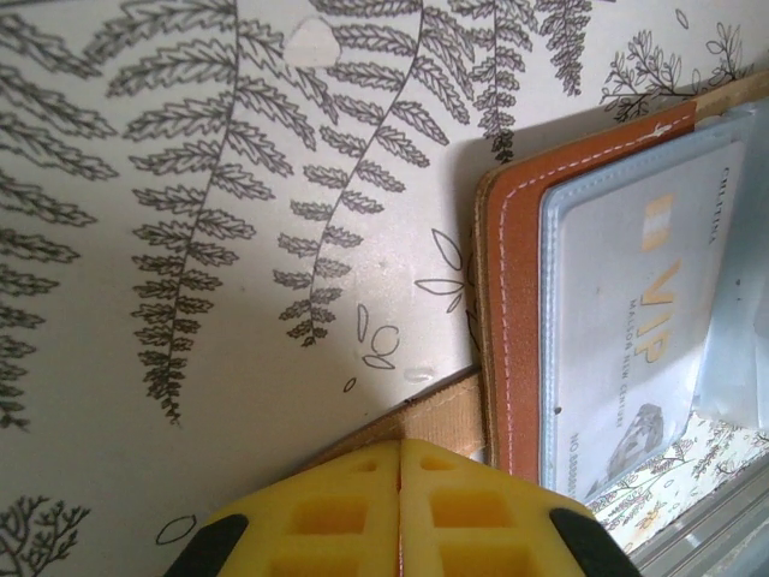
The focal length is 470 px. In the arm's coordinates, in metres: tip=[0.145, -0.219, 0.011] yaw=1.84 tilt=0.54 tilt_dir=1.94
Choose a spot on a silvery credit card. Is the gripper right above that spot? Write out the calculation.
Silvery credit card: at (637, 249)
Spot straight below the gripper: (394, 457)
Gap right in the image ~ 0.052 m
Gap up in the image ~ 0.038 m
Image right, in the arm's axes = (cos(yaw), sin(yaw)) = (cos(1.84), sin(1.84)) = (-0.266, 0.964)
Image up, in the arm's axes = (-sin(yaw), cos(yaw)) = (-0.964, -0.266)
Move = gap right * image right + gap up * image up = 0.052 * (-0.266, 0.964) + 0.038 * (-0.964, -0.266) = (-0.050, 0.040) m
Goal = tip + move = (0.145, -0.219) + (-0.050, 0.040) = (0.095, -0.179) m
Distance to move = sqrt((-0.050)**2 + 0.040**2) = 0.064 m
Lined up (within 0.02 m)? 0.064 >= 0.02, so no
